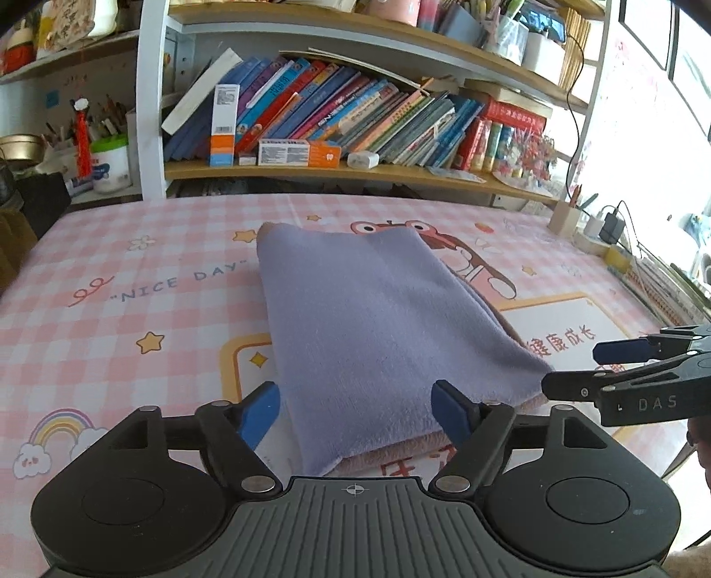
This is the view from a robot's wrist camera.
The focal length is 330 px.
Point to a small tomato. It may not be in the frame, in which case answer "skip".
skip
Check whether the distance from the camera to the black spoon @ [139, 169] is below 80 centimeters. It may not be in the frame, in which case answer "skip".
skip
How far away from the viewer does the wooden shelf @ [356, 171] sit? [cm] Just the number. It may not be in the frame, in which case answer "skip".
56.4
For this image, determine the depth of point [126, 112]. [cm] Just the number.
50.7
